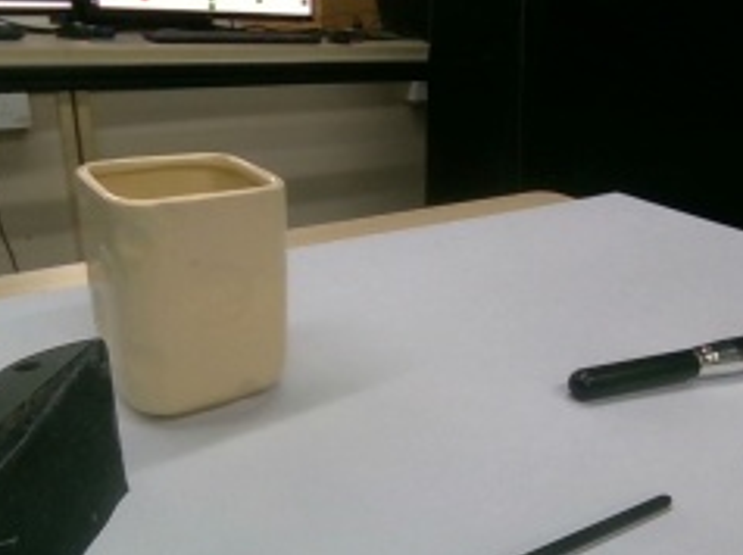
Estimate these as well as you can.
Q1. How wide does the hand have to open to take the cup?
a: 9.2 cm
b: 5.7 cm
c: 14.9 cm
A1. a: 9.2 cm

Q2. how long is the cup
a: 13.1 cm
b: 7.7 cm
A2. a: 13.1 cm

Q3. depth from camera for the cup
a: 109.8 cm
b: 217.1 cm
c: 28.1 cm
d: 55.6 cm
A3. c: 28.1 cm

